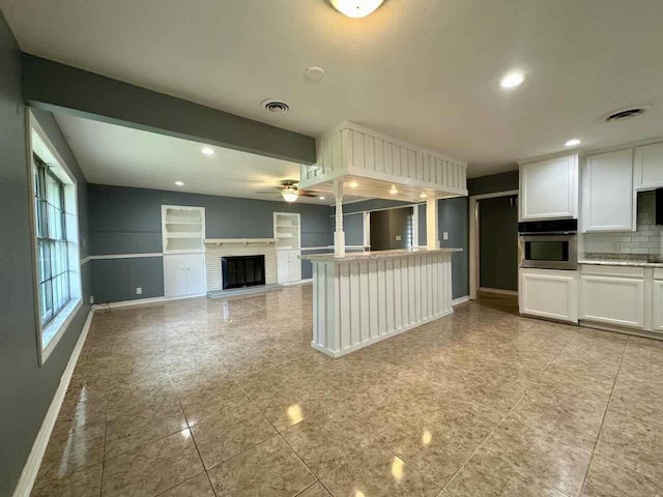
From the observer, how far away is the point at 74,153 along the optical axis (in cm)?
340

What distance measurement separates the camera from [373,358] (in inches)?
107

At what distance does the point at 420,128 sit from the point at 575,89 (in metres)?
1.21

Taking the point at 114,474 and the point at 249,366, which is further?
the point at 249,366

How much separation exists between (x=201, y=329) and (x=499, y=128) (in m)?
4.53

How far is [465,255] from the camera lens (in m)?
5.14

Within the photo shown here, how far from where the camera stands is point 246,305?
519 centimetres

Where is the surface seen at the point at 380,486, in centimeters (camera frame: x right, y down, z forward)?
(25, 119, 130)

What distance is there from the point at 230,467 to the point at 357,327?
1.78m

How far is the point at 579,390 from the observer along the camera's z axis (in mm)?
2062

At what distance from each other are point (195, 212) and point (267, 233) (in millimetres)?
1878

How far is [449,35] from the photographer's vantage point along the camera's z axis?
1.47 m

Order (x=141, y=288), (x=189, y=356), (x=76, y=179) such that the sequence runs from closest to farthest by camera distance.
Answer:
(x=189, y=356)
(x=76, y=179)
(x=141, y=288)

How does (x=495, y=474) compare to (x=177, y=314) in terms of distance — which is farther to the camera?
(x=177, y=314)

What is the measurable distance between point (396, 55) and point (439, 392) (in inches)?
95.8

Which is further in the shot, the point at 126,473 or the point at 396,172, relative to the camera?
the point at 396,172

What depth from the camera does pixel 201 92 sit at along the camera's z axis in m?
2.02

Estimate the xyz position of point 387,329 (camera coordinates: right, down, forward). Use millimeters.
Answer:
(712, 1026, 3295)

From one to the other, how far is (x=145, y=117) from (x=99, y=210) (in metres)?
4.58

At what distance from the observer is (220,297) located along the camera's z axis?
5.99 metres

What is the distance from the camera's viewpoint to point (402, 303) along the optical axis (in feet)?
11.5

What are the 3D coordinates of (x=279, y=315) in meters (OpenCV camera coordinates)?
(-0.90, 1.15, 4.48)

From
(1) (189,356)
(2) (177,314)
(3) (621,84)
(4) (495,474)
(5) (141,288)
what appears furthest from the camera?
(5) (141,288)
